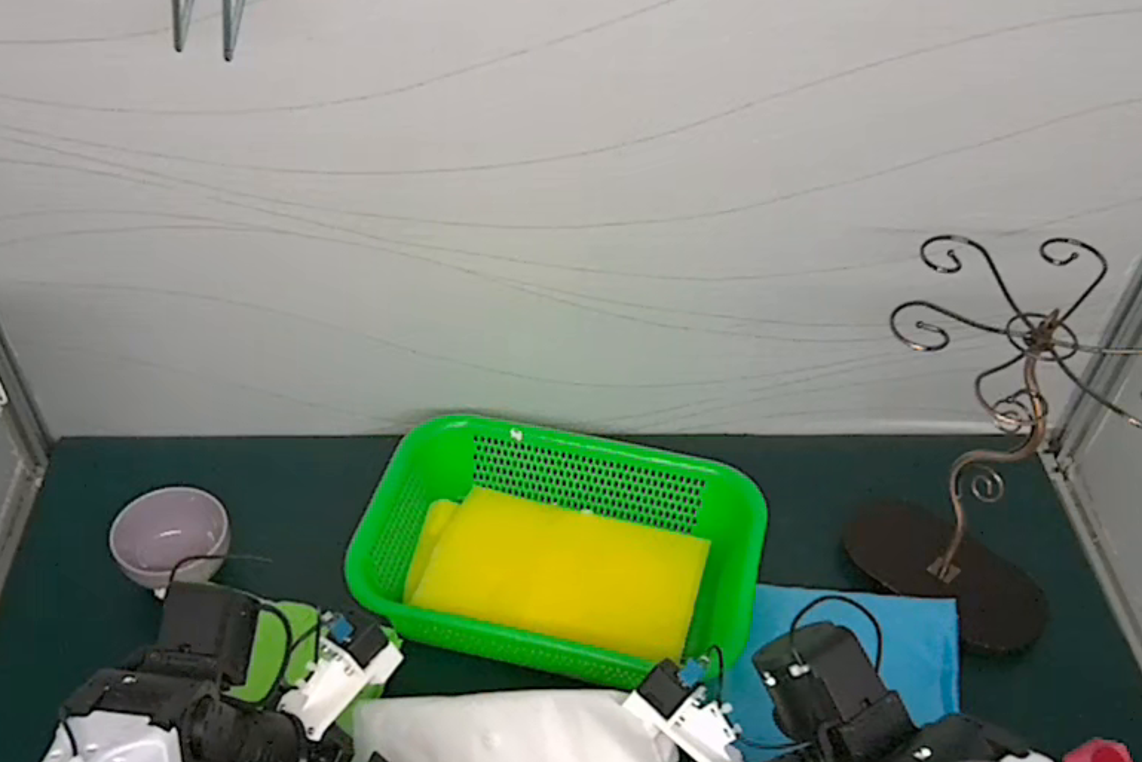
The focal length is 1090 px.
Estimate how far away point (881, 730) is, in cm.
66.5
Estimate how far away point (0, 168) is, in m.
1.00
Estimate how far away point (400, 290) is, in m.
1.12
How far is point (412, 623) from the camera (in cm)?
103.7
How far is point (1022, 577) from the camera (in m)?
1.10
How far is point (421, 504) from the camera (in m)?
1.14
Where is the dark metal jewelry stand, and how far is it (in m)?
(964, 577), 1.097 m
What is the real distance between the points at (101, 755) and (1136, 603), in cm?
105.7
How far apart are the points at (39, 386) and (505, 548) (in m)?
0.55
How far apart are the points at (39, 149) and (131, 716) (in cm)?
62.8
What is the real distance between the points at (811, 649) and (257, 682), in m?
0.37
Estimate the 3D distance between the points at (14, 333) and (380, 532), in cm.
45.7
